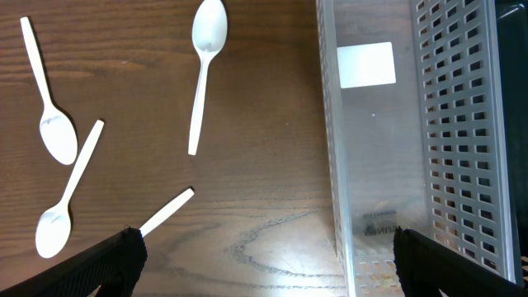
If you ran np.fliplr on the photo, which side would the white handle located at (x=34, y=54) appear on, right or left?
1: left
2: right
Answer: 2
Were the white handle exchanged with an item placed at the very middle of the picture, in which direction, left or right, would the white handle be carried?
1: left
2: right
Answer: 2
